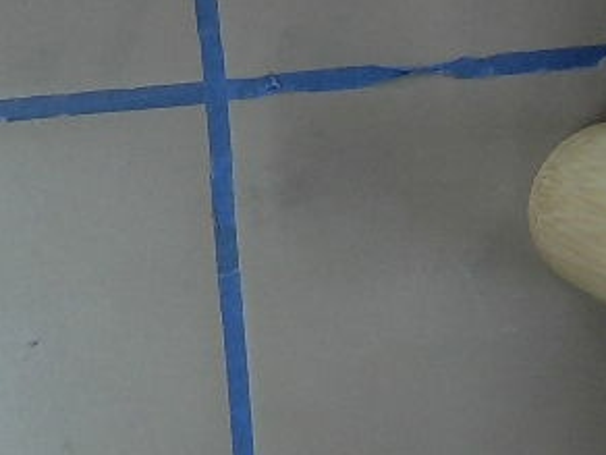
- how far is the spot at <492, 244> from the spot at <250, 250> in real life
Don't use digits.
- Eleven centimetres
- Please determine how far apart the spot at <467, 77> and the spot at <295, 63> are. Don't use digits.
- Eight centimetres
- Depth to the spot at <295, 63>, please. Don't use digits.
- Forty-three centimetres
